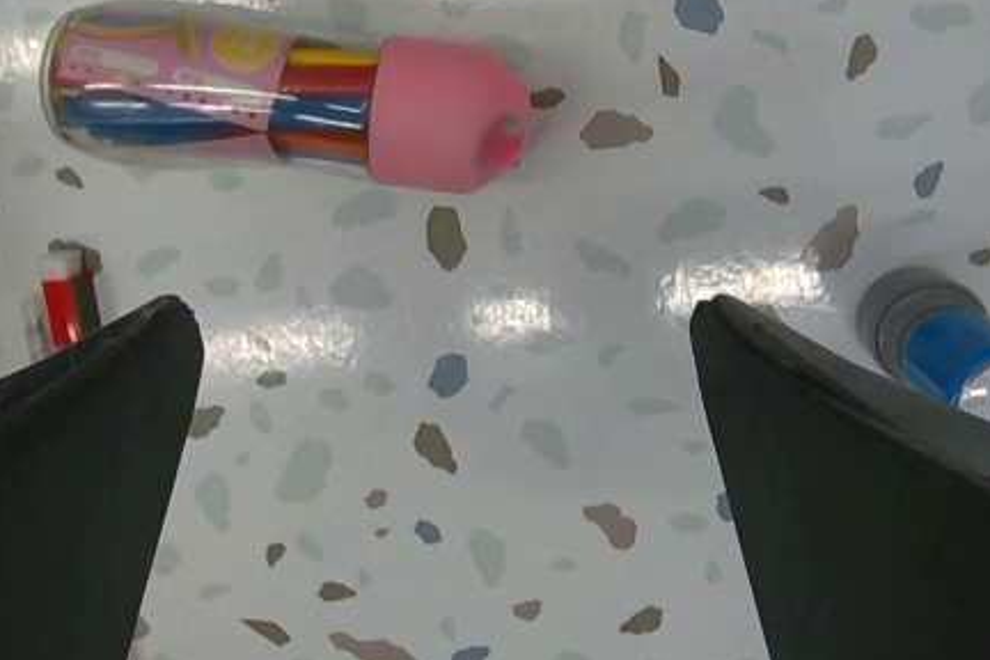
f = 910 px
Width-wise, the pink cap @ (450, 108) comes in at 4 centimetres.
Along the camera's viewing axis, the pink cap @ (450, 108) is 24 centimetres out.
